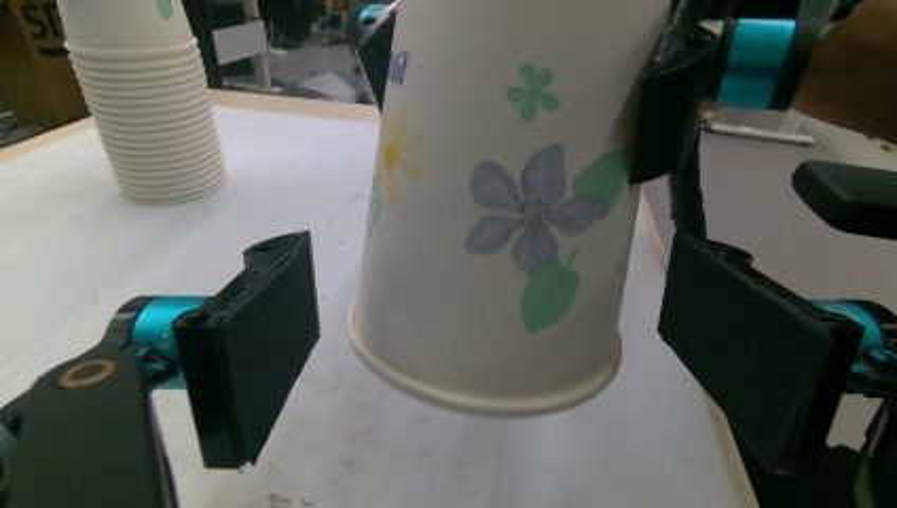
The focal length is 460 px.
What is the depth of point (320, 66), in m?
2.995
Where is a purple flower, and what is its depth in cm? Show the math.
Location: (532, 206)
Opposite edges: (467, 249), (564, 177)
Size in pixels = √((564 − 467)² + (249 − 177)²) = 121 px
Real size ≈ 2.3 cm
Distance from the camera = focal length × real size / size in pixels = 460 × 2.3 / 121 = 8.7 cm
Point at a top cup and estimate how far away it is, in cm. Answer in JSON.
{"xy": [123, 26], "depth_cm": 26.2}
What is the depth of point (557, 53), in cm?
8.0
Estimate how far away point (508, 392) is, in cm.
10.0
